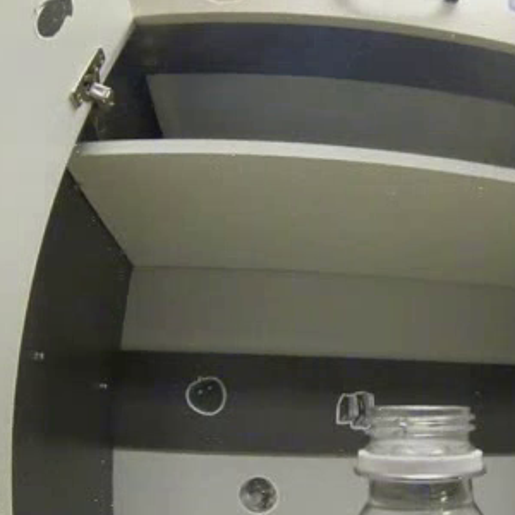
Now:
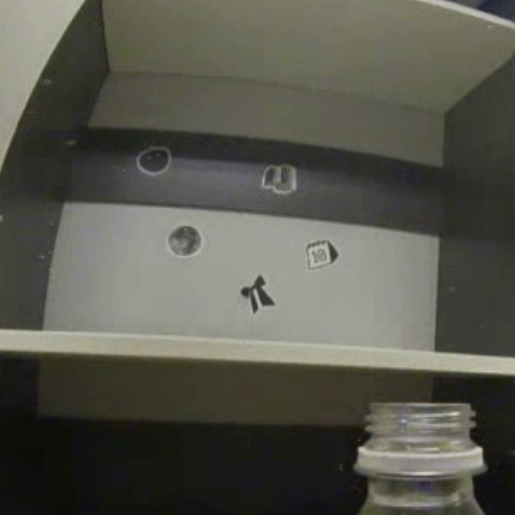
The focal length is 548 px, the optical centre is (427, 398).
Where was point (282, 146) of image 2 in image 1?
[351, 364]
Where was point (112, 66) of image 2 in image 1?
[130, 265]
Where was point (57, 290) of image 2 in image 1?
out of view
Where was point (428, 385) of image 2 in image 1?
out of view
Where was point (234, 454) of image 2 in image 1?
out of view
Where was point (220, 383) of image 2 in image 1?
out of view
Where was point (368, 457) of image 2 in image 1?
moved
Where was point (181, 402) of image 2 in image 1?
out of view
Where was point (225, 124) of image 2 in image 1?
[281, 338]
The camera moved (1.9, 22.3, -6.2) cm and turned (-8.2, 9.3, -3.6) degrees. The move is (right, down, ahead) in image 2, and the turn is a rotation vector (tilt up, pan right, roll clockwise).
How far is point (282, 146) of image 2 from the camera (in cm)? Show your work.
In image 1: (351, 364)
Lens distortion: too large to triangulate
Estimated depth ≈ 59.4 cm
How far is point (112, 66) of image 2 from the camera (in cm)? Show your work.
In image 1: (130, 265)
Lens distortion: too large to triangulate
Estimated depth ≈ 47.5 cm
